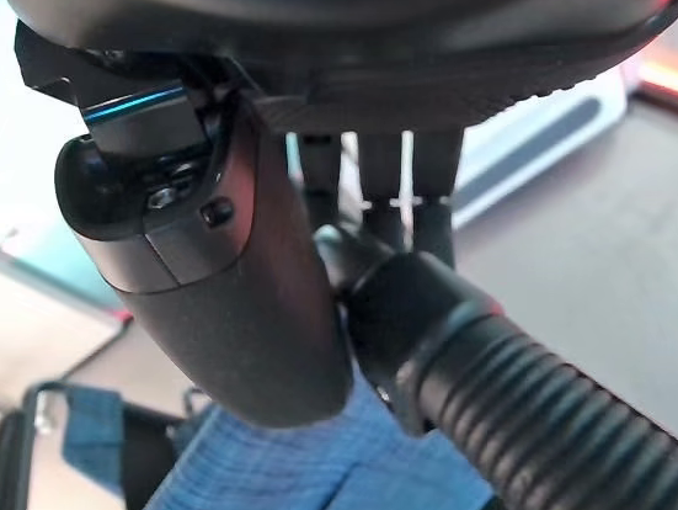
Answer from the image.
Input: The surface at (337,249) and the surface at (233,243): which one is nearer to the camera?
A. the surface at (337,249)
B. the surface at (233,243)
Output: B
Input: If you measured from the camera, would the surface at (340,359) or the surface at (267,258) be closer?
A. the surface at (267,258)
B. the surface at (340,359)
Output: A
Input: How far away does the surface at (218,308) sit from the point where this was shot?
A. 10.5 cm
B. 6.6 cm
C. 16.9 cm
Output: B
